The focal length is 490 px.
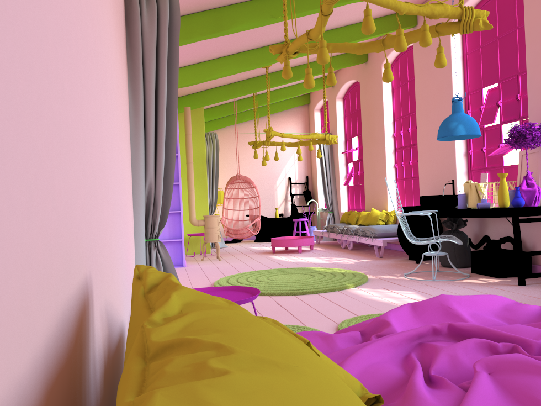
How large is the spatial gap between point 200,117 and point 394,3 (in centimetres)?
714

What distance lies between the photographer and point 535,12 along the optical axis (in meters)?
5.64

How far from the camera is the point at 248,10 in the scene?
551cm

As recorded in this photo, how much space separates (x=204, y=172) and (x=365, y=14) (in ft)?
23.8

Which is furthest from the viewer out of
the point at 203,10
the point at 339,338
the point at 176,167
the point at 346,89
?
the point at 346,89

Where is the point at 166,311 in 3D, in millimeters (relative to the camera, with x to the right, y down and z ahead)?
(-193, 203, 911)

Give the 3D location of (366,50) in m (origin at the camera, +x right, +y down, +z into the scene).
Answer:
(0.89, -1.41, 4.56)

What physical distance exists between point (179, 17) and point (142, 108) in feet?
2.46

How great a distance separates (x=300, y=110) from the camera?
46.7 feet

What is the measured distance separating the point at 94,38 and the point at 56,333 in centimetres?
114

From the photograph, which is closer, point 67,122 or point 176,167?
point 67,122

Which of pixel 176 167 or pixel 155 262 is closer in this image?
pixel 155 262

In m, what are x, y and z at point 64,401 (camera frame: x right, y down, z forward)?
(-0.40, 0.38, 0.94)

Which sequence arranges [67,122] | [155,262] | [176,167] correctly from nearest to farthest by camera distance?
[67,122], [155,262], [176,167]

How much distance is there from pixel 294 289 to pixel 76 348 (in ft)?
13.9

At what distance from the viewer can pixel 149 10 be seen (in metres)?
3.61

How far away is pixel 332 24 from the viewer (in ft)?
24.8

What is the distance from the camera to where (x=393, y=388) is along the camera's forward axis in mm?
1591

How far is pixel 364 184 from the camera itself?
10595mm

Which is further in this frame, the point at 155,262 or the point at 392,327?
the point at 155,262

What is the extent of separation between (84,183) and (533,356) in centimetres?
158

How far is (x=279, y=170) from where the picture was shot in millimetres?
14076

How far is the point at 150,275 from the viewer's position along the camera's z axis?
1.18 meters
